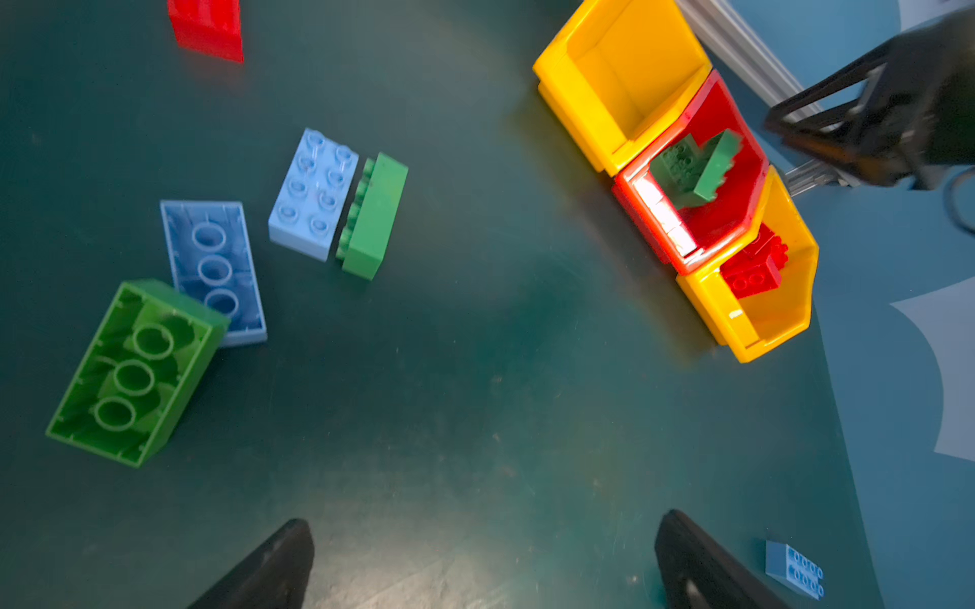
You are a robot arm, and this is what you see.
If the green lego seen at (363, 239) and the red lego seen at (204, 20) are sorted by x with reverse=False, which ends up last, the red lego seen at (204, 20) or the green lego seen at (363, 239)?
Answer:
the green lego
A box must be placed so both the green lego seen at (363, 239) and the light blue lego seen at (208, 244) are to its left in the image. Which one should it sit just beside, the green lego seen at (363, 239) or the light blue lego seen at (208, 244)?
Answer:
the green lego
